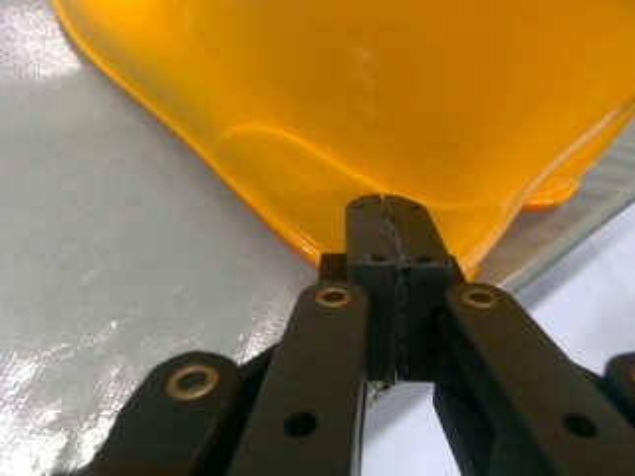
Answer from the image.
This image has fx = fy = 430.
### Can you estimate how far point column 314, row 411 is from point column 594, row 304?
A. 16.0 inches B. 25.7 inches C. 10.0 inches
A. 16.0 inches

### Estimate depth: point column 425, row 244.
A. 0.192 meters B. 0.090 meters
B. 0.090 meters

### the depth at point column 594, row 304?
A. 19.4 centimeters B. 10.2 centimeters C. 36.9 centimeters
C. 36.9 centimeters

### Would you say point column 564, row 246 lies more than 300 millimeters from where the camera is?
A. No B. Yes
A. No

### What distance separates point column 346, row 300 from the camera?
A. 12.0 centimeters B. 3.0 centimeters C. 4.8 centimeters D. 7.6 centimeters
D. 7.6 centimeters

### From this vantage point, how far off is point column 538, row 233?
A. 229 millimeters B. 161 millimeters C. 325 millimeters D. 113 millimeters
B. 161 millimeters

